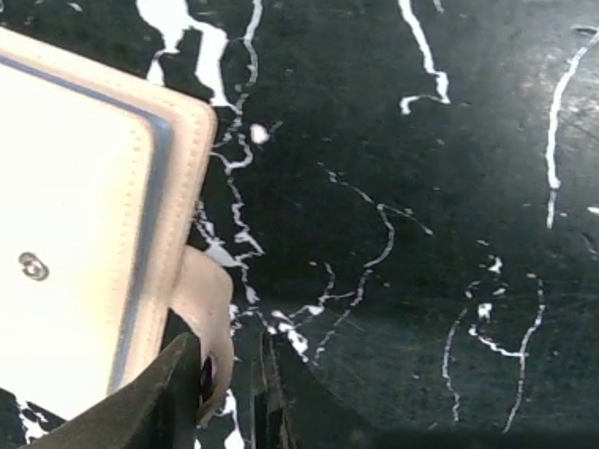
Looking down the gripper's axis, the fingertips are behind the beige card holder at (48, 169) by 30 mm.
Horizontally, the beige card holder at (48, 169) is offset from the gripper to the left.
